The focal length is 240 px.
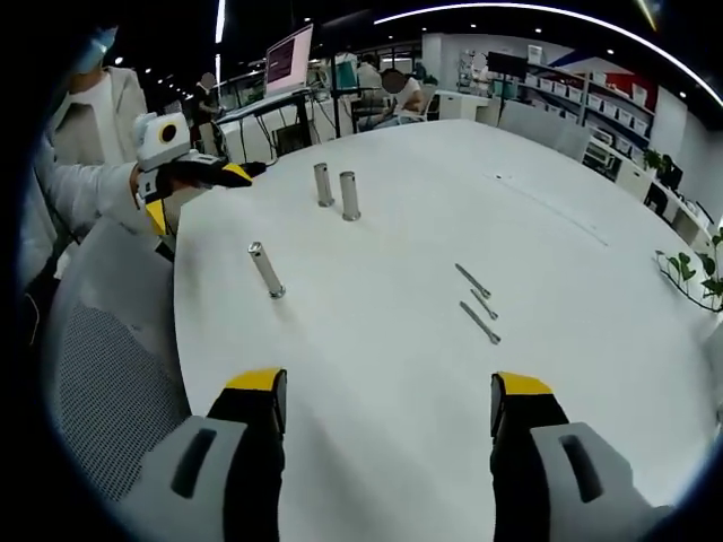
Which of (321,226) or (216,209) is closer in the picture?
(321,226)

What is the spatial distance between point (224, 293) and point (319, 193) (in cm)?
19.8

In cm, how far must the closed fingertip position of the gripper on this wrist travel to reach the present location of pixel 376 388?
4.7

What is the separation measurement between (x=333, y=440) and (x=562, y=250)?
0.351m

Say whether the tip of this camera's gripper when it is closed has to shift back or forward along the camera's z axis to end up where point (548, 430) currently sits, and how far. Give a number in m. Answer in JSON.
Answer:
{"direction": "back", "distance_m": 0.081}

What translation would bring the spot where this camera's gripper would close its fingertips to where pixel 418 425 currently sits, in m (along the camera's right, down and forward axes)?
(0.026, 0.046, 0.018)

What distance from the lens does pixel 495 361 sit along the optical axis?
0.563 feet

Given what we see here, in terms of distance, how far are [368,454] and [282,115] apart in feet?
7.113

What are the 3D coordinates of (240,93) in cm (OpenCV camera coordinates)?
(-240.2, -318.8, 280.8)

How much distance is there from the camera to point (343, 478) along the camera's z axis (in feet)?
0.384

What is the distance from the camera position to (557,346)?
0.171 metres

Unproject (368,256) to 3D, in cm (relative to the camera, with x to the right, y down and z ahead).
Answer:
(-0.8, -1.8, 26.7)

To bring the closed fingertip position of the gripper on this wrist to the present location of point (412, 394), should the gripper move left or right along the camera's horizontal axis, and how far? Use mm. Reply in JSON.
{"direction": "right", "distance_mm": 23}

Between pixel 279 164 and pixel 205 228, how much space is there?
10.79 inches

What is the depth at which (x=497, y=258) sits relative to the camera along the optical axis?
25.6 cm

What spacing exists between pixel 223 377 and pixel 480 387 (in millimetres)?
219

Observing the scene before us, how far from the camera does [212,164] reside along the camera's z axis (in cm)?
23.2

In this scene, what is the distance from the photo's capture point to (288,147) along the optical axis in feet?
7.172

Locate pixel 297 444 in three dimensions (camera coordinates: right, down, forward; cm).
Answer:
(-5.7, 12.4, 13.4)

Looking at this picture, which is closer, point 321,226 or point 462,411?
point 462,411

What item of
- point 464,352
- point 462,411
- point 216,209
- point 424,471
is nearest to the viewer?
point 424,471

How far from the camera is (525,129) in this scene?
2.535 feet

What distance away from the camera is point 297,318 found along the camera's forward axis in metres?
0.213

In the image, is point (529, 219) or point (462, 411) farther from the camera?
point (529, 219)

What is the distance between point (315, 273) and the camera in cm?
25.3

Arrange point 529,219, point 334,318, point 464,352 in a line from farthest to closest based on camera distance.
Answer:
1. point 529,219
2. point 334,318
3. point 464,352

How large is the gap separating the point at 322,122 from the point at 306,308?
2.159 metres
